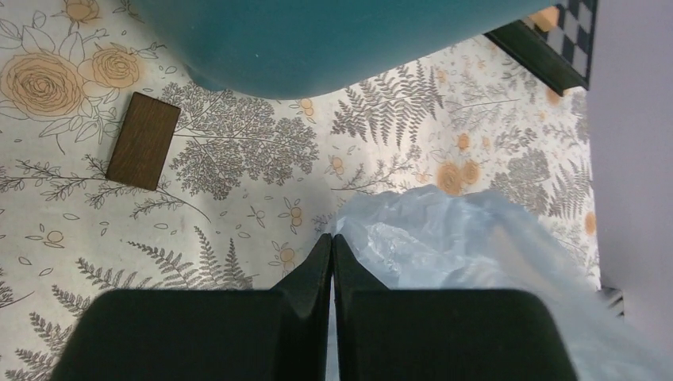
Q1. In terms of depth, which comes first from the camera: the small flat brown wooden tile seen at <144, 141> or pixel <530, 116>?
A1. the small flat brown wooden tile seen at <144, 141>

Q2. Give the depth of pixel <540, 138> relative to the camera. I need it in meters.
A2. 0.504 meters

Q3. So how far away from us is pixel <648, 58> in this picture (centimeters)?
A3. 55.7 centimeters

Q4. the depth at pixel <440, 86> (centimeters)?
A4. 39.2 centimeters

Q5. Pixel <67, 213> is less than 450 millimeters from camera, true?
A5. yes

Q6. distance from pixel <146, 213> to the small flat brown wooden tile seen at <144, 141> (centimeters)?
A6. 4.9 centimeters

